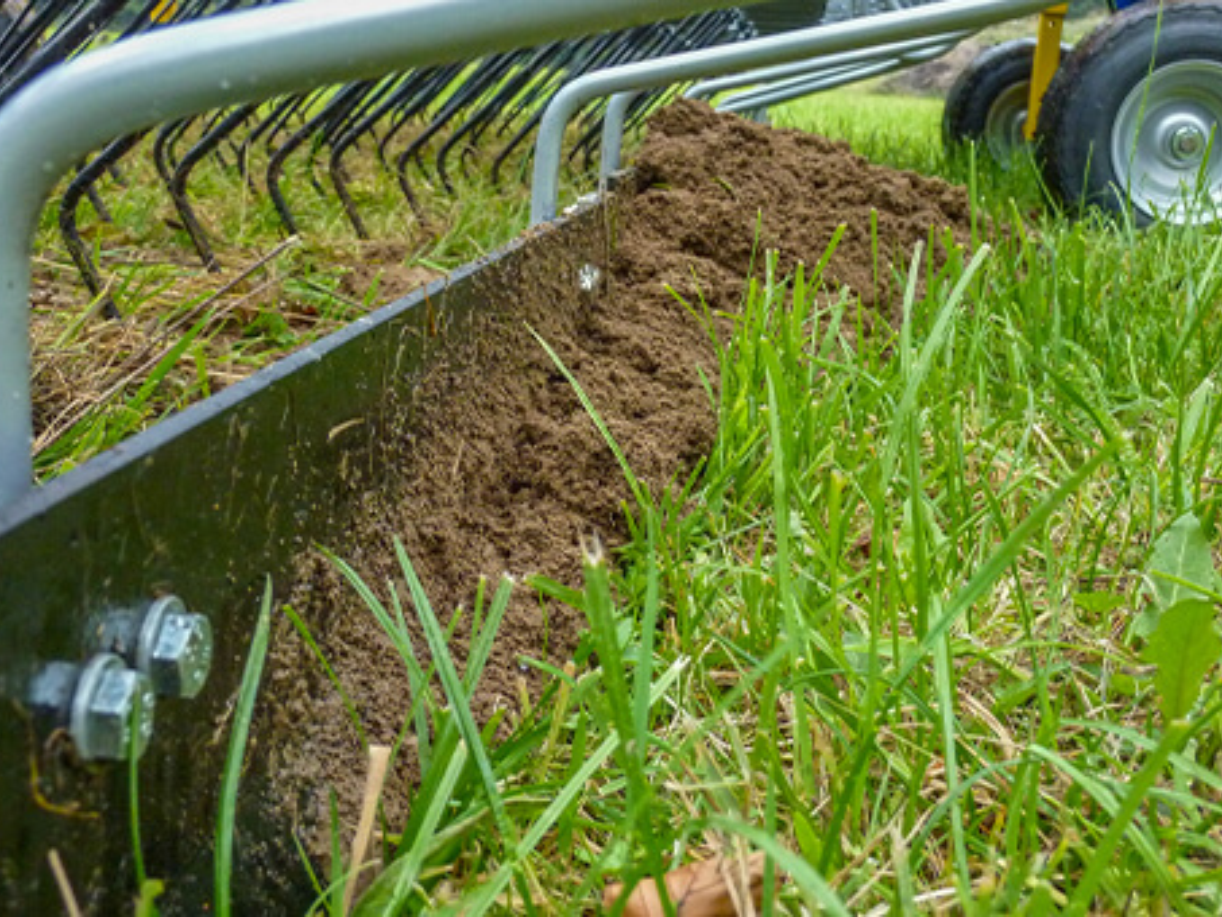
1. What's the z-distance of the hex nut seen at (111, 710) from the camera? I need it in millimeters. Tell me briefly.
Somewhere near 395 mm.
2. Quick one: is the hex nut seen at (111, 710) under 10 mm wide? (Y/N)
N
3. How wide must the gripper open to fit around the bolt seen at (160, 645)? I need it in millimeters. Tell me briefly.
24 mm wide.
